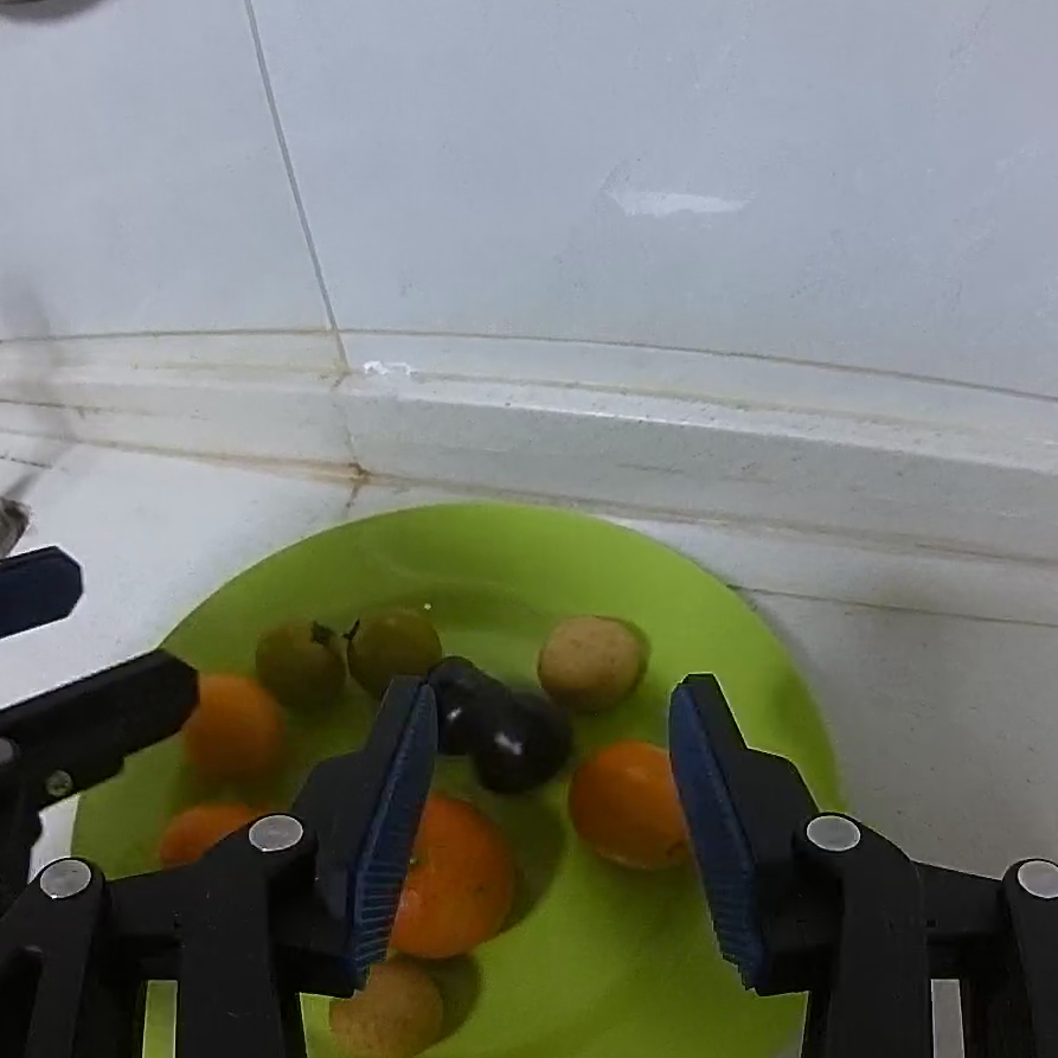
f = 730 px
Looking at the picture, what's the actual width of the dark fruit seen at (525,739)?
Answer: 26 mm
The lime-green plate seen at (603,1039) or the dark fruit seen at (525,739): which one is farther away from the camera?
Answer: the dark fruit
